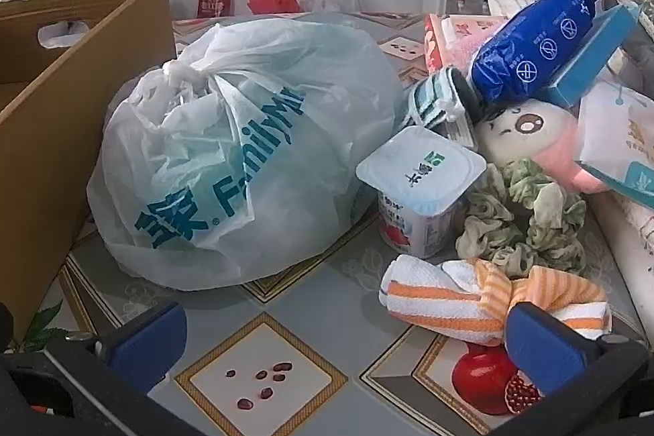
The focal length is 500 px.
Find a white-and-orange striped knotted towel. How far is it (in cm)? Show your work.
Pixel: (471, 300)
Edges: (488, 344), (497, 266)
Apparent size = sqrt((497 - 488)^2 + (344 - 266)^2) = 79 px
Real size ≈ 4.5 cm
Distance = focal length * real size / apparent size = 500 * 4.5 / 79 = 28.5 cm
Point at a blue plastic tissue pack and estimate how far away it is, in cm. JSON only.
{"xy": [532, 44], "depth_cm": 35.6}
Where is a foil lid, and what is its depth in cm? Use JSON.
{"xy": [420, 188], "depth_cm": 31.3}
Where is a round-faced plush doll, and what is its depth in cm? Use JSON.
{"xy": [526, 131], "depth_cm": 34.0}
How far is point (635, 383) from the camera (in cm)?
7.3
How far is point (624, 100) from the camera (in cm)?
32.9
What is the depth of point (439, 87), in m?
0.362
